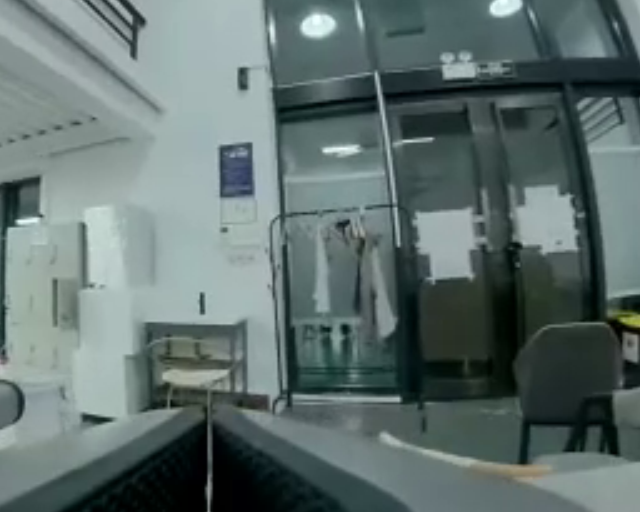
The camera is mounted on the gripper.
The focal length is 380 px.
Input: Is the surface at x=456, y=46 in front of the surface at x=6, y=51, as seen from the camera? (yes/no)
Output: No.
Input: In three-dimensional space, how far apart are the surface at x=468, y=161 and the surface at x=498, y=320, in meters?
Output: About 1.27 metres.
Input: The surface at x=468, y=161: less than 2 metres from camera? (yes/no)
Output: No.
